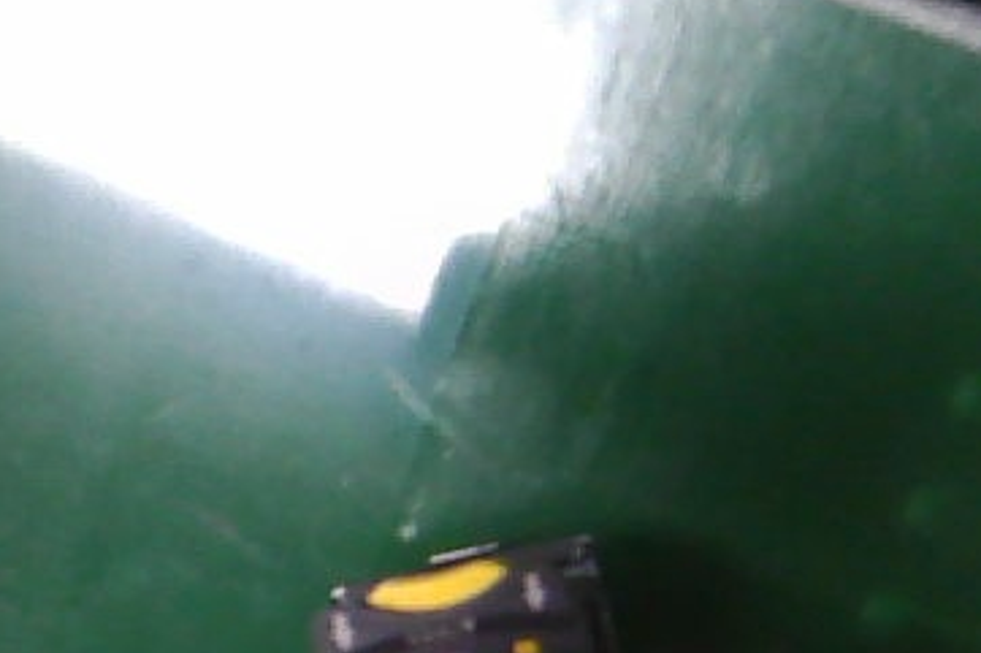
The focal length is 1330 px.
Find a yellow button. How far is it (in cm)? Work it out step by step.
Location: (451, 586)
Opposite edges: (373, 604), (505, 573)
Size in pixels = sqrt((505 - 373)**2 + (604 - 573)**2) = 136 px
Real size ~ 1.1 cm
Distance = focal length * real size / size in pixels = 1330 * 1.1 / 136 = 10.8 cm
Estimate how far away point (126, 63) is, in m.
0.171
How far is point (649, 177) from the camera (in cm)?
16.6
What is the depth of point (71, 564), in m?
0.179
